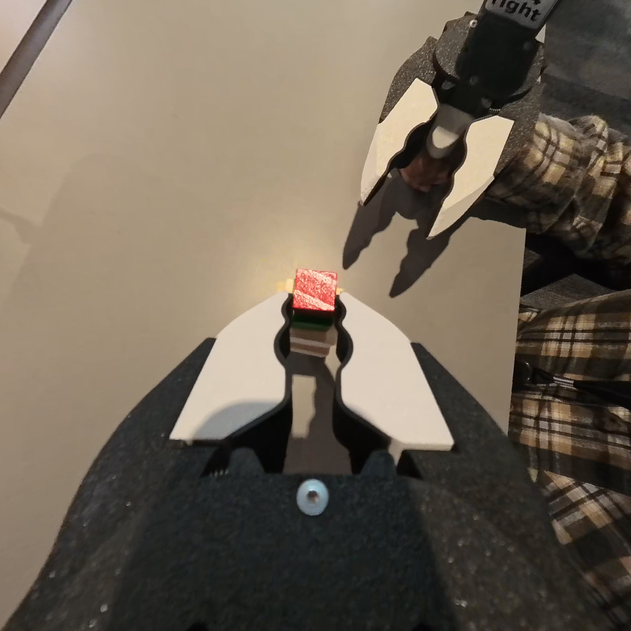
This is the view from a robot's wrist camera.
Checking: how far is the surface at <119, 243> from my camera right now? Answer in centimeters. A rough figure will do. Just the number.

26

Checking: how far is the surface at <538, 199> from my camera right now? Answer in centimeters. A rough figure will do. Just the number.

27

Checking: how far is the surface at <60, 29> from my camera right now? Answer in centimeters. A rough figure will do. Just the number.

30

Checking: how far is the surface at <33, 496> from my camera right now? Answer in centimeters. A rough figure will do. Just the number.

22

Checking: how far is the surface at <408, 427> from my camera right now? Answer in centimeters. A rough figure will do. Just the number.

7

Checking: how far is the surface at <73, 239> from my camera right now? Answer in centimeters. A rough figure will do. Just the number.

26

